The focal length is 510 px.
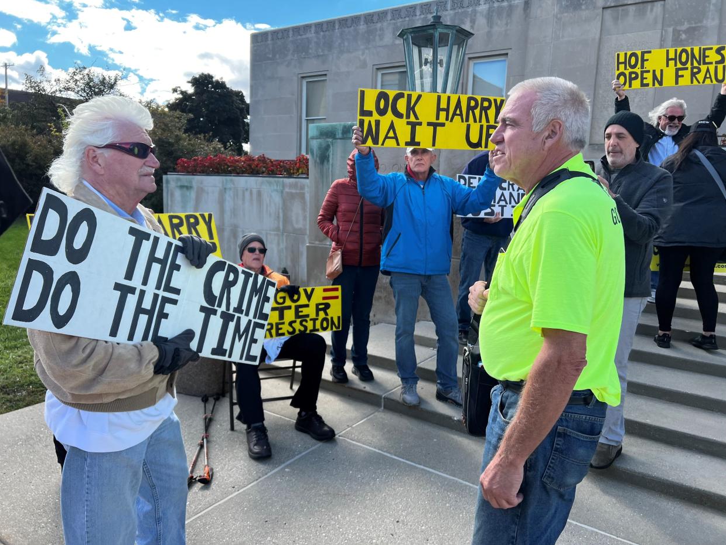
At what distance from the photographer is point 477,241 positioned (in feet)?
16.3

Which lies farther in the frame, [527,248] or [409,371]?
[409,371]

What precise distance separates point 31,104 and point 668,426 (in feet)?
80.1

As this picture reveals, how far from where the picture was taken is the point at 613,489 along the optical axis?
3200 mm

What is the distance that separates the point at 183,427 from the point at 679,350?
4236mm

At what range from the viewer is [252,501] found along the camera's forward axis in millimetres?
3067

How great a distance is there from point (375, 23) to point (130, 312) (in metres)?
11.1

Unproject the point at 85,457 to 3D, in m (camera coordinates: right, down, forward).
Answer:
(-0.92, 0.61, 1.69)

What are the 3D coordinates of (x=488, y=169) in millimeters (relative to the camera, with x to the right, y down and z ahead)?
(996, -813, 4034)

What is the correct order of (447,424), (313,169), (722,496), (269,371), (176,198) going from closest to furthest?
(722,496), (447,424), (269,371), (313,169), (176,198)

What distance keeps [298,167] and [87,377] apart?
21.9 feet

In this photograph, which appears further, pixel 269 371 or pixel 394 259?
pixel 269 371

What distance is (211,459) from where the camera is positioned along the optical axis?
353 cm

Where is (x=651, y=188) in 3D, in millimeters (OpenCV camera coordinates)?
(1760, -512, 3110)

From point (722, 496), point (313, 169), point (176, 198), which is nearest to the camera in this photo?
point (722, 496)

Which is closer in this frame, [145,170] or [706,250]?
[145,170]

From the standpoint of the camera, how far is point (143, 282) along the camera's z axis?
1.88 m

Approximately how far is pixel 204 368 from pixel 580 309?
12.4ft

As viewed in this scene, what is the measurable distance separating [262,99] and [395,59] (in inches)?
155

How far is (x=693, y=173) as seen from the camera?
4358 millimetres

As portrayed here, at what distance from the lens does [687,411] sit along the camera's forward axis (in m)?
3.84

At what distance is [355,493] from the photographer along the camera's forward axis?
316cm

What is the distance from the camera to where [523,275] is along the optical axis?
1417 mm
